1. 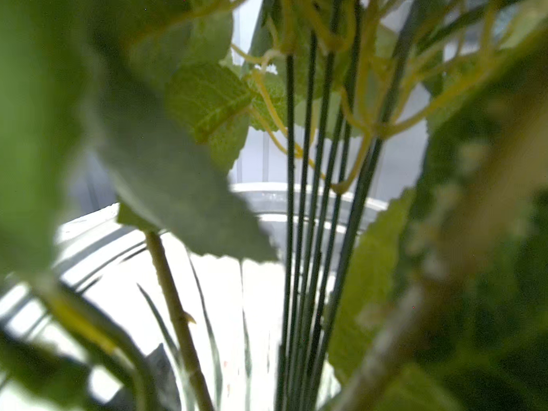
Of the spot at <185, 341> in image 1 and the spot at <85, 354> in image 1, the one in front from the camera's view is the spot at <85, 354> in image 1.
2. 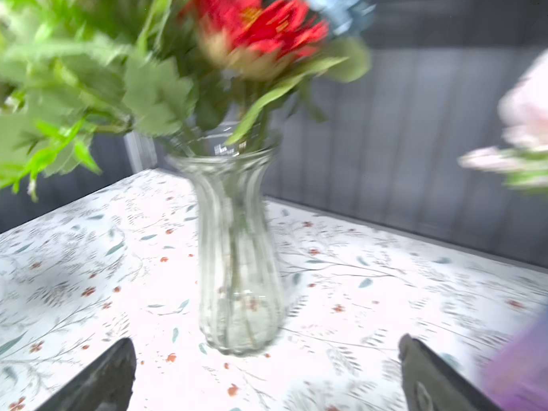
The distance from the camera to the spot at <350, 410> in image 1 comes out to 2.3 in.
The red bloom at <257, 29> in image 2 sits 5.9 in from the camera.
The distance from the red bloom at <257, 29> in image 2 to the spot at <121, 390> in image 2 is 6.5 in.
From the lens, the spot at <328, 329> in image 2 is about 12.7 in away.
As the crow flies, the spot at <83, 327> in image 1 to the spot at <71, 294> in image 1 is 0.4 in.
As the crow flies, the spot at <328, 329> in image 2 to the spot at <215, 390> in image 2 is 5.4 in.
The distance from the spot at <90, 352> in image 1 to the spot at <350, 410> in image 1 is 2.3 in.
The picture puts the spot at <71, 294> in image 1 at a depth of 2.6 in.
